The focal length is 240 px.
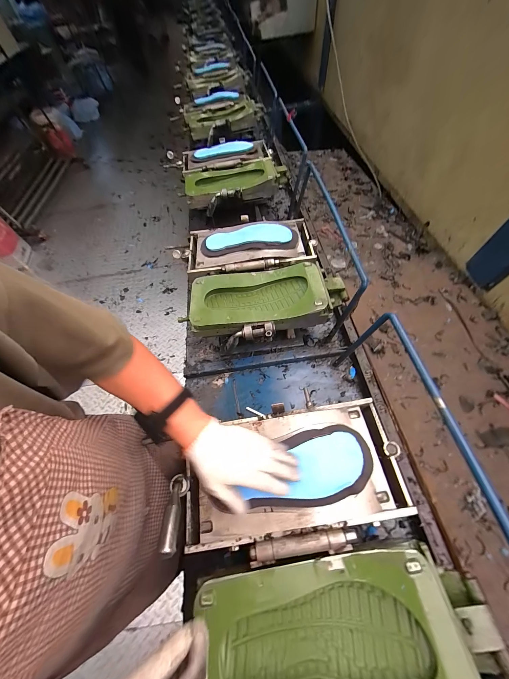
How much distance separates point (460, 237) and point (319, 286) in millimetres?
684

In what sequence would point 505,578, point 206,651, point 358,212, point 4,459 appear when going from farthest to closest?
point 358,212 > point 505,578 > point 206,651 > point 4,459

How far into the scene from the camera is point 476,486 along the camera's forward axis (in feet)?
1.70

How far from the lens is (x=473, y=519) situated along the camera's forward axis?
0.49m

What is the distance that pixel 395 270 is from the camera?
2.945 feet

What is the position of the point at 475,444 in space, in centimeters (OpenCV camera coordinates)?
(53.2, 25.2, 57.1)

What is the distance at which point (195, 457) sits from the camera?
1.159 ft

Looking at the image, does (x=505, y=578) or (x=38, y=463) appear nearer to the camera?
(x=38, y=463)

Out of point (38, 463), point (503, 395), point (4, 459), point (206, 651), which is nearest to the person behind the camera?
point (4, 459)

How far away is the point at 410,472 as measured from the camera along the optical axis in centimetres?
54.1

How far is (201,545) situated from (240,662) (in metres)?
0.15

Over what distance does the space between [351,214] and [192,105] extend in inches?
43.19

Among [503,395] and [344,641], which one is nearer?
[344,641]

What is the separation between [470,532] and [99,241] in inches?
112.09

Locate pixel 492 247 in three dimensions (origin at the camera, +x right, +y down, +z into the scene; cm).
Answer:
(74.6, -28.6, 74.1)

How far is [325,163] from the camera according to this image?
1.44 metres

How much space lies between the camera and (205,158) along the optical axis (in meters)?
1.00

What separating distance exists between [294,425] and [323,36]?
2845 mm

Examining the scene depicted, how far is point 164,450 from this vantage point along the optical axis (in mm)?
572

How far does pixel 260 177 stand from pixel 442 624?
3.812 feet

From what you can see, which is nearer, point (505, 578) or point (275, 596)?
point (275, 596)

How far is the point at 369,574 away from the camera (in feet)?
1.13

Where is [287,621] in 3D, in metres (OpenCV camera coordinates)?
(0.048, 0.413, 0.347)
